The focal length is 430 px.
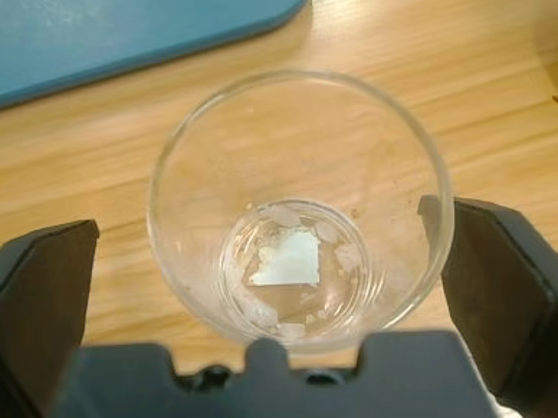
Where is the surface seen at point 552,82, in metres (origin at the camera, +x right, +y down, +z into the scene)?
(0.127, -0.058, 0.210)

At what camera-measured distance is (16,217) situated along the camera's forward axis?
0.628ft

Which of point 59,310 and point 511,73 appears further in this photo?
point 511,73

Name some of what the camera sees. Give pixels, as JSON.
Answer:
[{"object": "clear drinking glass", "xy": [301, 211]}]

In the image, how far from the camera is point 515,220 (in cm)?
9.4

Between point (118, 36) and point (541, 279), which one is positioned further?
point (118, 36)

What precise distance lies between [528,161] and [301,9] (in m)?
0.13

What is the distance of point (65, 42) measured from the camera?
0.22m

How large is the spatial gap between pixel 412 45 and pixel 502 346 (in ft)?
0.57

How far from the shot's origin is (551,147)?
19.7cm

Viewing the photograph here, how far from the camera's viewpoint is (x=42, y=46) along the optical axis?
0.734ft

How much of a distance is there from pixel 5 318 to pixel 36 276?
13mm

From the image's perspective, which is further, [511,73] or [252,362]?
[511,73]

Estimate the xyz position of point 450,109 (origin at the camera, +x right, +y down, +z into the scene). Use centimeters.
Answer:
(7.9, -4.5, 20.6)

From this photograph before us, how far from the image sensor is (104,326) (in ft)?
0.56

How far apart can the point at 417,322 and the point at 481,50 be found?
0.447 feet

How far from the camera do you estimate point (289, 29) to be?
0.23 m

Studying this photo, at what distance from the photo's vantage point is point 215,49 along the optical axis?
0.729ft
